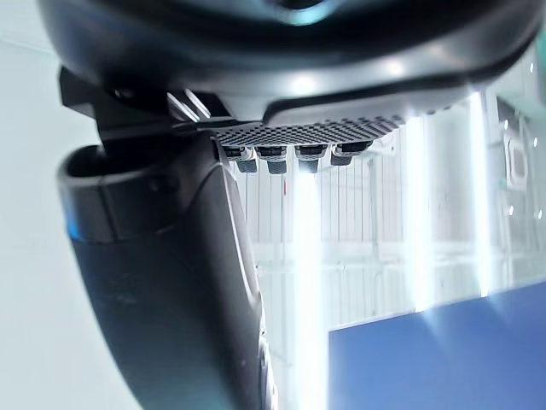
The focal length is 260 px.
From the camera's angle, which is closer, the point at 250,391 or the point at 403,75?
the point at 403,75

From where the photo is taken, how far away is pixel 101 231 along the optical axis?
1.97 inches

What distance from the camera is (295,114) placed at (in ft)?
0.225

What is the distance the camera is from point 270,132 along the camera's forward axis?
0.082 meters

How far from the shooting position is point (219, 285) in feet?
0.200

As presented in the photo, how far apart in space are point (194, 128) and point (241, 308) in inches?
1.93

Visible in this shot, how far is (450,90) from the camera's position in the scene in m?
0.061

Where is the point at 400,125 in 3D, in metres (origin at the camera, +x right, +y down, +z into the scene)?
(0.038, -0.025, 0.079)

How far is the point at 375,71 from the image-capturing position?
0.181 feet

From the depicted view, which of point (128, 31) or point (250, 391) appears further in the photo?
point (250, 391)

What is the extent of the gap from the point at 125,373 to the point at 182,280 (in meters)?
0.033

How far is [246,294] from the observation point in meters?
0.074

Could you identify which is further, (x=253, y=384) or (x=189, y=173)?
(x=253, y=384)

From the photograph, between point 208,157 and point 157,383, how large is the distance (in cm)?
5.9

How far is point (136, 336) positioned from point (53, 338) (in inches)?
10.72

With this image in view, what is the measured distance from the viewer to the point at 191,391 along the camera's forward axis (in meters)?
0.066

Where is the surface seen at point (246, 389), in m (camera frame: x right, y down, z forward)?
(-0.009, 0.054, 0.076)

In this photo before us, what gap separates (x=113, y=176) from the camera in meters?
0.048

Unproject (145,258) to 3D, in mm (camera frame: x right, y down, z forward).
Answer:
(-26, 10, 51)

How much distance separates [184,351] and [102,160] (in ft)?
0.154

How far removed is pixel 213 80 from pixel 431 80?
0.159 feet
